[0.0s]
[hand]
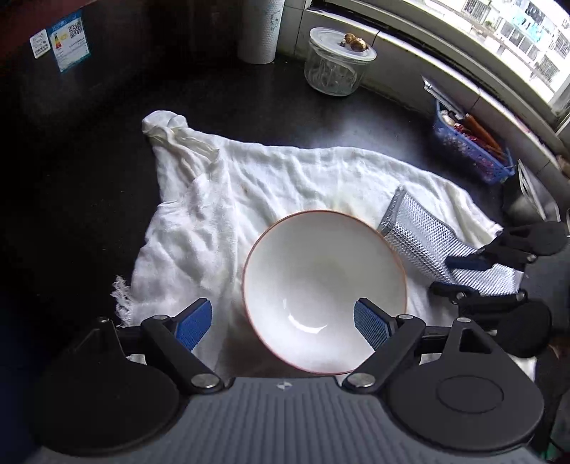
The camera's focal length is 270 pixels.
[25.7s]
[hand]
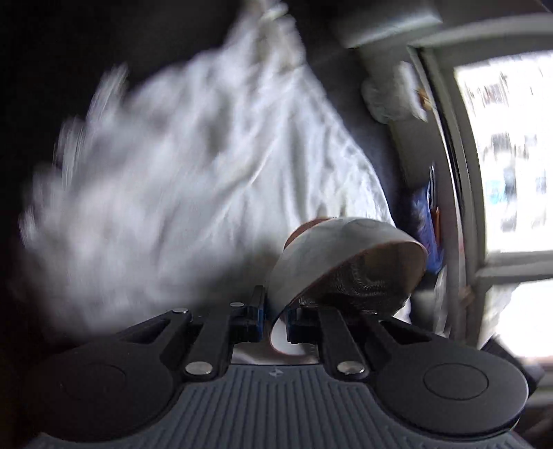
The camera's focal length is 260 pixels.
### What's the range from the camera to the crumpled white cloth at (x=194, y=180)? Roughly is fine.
Around 5 inches.

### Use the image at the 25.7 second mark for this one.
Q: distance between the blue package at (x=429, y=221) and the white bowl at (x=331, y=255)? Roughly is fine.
Around 14 inches.

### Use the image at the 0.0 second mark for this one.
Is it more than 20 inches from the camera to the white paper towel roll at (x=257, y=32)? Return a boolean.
False

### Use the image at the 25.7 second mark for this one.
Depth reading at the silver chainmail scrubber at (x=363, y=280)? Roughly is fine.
Around 6 inches.

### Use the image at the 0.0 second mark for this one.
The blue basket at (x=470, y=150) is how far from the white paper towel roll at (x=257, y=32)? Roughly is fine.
Around 15 inches.

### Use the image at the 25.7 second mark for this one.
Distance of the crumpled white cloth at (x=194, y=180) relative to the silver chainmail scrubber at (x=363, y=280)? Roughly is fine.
Around 5 inches.

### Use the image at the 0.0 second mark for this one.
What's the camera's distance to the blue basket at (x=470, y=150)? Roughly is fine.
Around 12 inches.

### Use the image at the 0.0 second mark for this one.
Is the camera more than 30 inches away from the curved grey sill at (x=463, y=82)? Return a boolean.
False

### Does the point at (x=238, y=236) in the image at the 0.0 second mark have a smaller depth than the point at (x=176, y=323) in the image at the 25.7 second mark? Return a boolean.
False

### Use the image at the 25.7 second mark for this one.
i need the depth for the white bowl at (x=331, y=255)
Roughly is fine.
Around 4 inches.

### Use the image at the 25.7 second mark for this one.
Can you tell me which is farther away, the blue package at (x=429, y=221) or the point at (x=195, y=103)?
The blue package at (x=429, y=221).

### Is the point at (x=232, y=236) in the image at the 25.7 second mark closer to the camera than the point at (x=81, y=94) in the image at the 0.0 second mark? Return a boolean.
True

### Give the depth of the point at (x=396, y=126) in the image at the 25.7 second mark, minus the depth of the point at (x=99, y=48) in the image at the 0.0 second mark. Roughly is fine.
9 inches.

